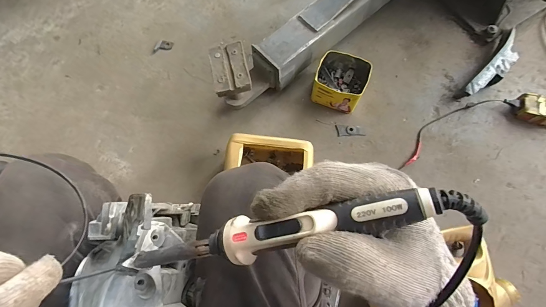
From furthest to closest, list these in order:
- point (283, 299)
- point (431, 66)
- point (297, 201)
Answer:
point (431, 66), point (283, 299), point (297, 201)

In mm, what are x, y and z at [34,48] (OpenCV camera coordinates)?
(-724, -319, 881)

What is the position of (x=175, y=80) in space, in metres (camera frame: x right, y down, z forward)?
(-0.286, -0.214, 0.852)

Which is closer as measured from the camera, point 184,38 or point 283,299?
point 283,299

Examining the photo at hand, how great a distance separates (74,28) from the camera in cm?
91.2

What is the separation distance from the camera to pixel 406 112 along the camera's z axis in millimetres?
821

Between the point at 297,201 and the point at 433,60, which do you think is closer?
the point at 297,201

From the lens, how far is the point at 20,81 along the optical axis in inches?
33.24

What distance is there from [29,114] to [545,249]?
4.556ft

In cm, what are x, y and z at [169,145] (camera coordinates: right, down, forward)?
(-28.1, -2.2, 78.8)

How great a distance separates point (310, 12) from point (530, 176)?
0.726m

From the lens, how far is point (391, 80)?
84.9 cm

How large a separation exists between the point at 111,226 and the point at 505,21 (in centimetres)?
119.1

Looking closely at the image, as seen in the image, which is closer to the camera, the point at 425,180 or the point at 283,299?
the point at 283,299

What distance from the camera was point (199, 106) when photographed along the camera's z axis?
0.818 meters

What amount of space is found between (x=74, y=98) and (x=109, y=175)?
271 mm

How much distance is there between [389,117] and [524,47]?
1.700 ft

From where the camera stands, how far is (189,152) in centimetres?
78.4

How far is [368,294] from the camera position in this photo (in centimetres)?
14.5

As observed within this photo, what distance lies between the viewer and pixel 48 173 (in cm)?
28.8

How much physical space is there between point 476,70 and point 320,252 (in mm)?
967

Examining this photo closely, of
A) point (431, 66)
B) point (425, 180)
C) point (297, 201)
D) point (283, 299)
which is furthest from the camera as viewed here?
point (431, 66)

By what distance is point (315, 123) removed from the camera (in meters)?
0.809
